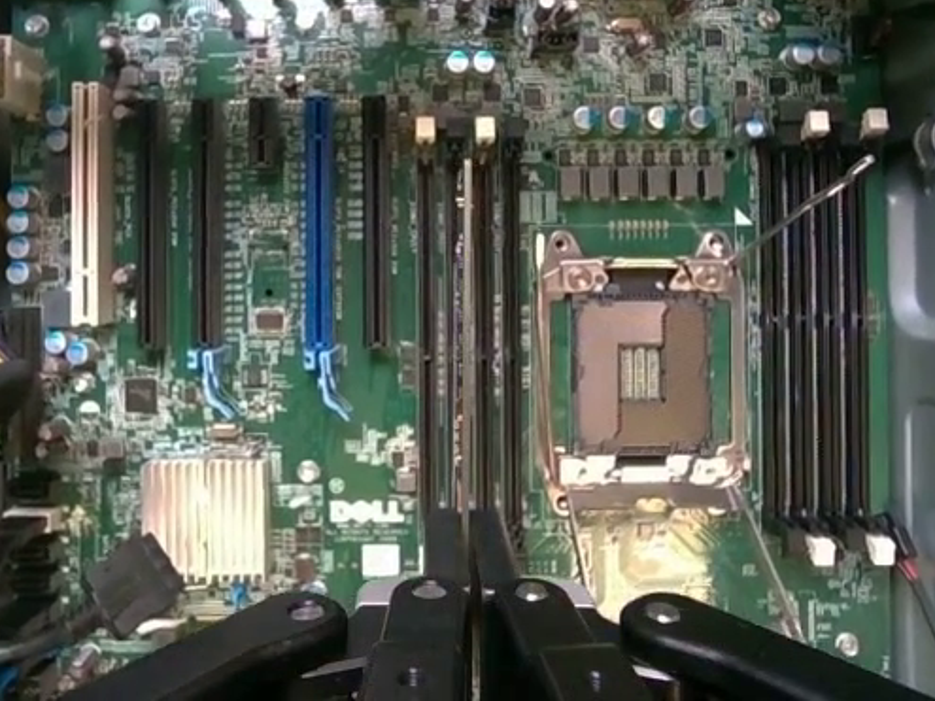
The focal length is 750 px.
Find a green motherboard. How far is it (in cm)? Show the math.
Pixel: (335, 331)
Opposite edges: (45, 329), (884, 305)
Span in the image = √((884 - 45)² + (329 - 305)²) = 839 px
Actual span ≈ 31.0 cm
Depth = focal length · actual span / span in the image = 750 · 31.0 / 839 = 27.7 cm
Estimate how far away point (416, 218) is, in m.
0.275
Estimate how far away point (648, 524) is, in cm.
27.3
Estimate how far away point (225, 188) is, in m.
0.277
